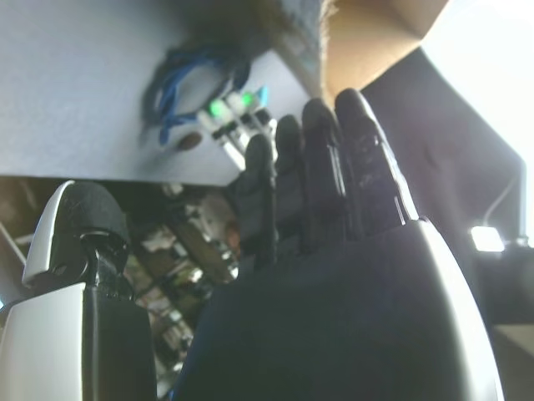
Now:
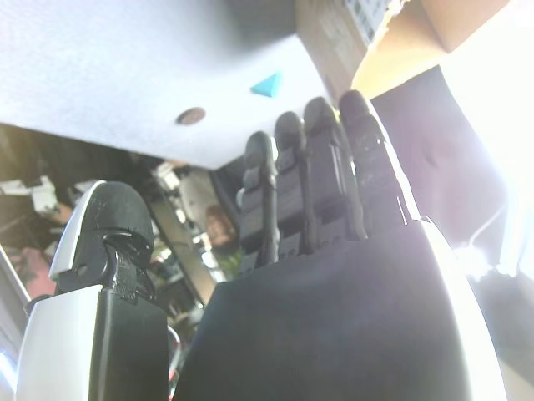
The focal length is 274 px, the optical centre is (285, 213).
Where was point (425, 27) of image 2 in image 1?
[394, 18]
